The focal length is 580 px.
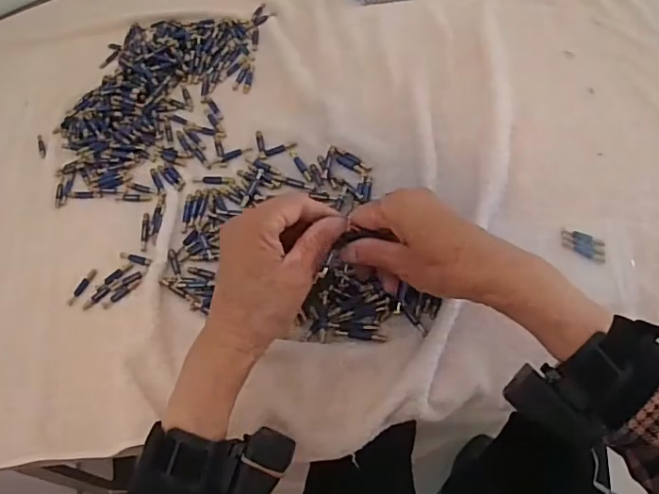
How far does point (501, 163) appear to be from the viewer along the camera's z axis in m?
0.505

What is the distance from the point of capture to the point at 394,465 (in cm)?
66.4

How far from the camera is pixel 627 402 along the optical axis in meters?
0.300

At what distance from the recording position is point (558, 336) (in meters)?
0.329

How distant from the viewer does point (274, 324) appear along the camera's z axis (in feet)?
1.173

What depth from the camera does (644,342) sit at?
31.4 cm

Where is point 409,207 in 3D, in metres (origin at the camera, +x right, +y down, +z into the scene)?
(0.052, -0.026, 0.377)

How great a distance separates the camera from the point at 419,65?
57.4 centimetres

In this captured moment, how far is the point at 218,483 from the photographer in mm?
340

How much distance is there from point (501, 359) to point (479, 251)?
0.119 m

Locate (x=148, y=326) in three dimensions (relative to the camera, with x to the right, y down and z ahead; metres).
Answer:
(-0.148, 0.063, 0.456)

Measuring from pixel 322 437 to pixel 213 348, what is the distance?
0.122 m

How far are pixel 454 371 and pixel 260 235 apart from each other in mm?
180

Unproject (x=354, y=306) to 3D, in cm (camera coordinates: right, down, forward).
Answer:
(1.9, 4.6, 44.7)

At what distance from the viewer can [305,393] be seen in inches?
16.78
